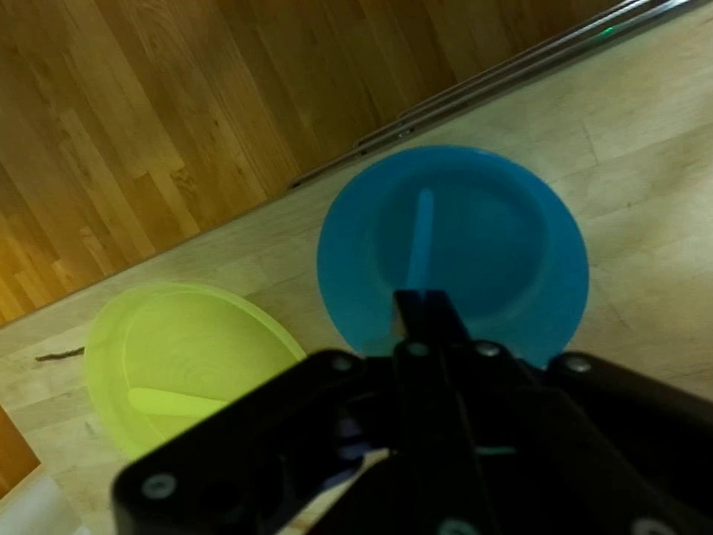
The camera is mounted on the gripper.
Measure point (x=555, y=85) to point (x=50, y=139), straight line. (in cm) 157.0 cm
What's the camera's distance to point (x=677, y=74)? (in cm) 23.3 cm
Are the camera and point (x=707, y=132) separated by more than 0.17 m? Yep
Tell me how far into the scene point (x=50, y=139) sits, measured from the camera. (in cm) 147.2 cm
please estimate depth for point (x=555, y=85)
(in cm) 24.7 cm
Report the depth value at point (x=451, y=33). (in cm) 107.6 cm
